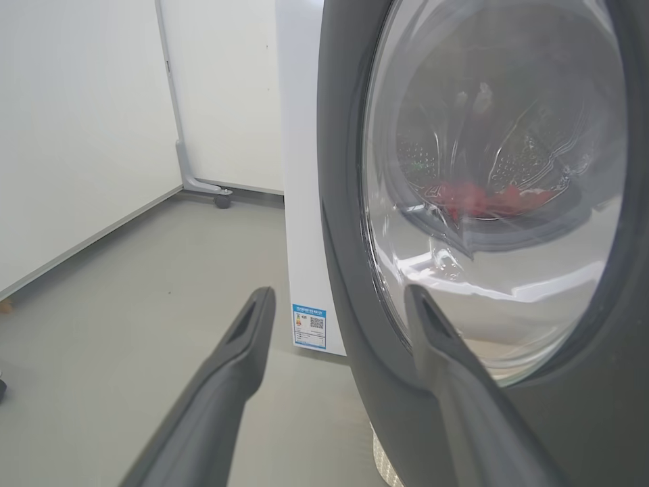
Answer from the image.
Calculate the distance from the spot at pixel (131,230) to the white wall located at (23,136). Reply in plain English. Close to 0.393 m.
Can you measure the spot at pixel (304,115) to the spot at pixel (134,97)? Reply in plain English. About 0.712 m, straight-line.
is the camera less than 0.3 m away from the white wall located at (23,136) no
